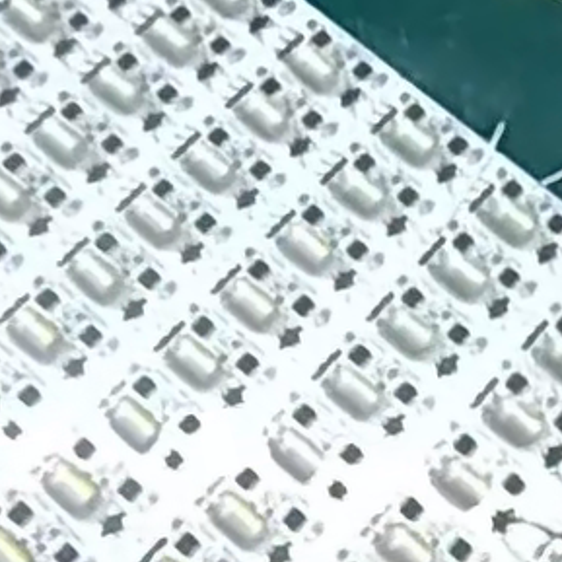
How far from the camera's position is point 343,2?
0.37 metres

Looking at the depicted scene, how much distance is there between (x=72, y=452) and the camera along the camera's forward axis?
0.31 metres

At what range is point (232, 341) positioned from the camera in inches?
12.79

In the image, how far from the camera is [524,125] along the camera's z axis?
14.32 inches

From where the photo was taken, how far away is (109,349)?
320 millimetres

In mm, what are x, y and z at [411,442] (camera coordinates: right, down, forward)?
(33, 41, 321)

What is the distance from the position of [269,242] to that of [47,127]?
6.9cm

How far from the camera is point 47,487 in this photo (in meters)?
0.30

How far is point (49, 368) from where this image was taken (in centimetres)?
31.6

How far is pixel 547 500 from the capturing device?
0.32m

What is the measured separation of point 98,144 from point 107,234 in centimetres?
2.7

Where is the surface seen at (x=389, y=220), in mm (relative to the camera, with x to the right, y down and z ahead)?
(29, -16, 345)

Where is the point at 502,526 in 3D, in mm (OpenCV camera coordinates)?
(55, 61, 317)

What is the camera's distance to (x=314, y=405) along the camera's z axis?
321mm
